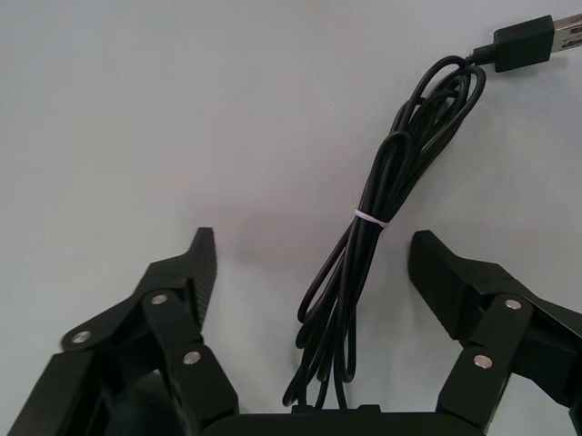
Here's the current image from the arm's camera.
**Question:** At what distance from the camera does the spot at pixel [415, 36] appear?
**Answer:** approximately 16.0cm

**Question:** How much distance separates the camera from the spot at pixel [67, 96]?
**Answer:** approximately 19.1cm

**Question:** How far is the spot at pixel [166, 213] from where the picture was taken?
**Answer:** approximately 18.3cm

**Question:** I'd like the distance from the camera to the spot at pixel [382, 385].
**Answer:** approximately 16.5cm

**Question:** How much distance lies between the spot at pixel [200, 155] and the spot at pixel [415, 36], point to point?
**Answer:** approximately 10.3cm

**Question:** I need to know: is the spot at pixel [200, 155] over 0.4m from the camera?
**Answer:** nope

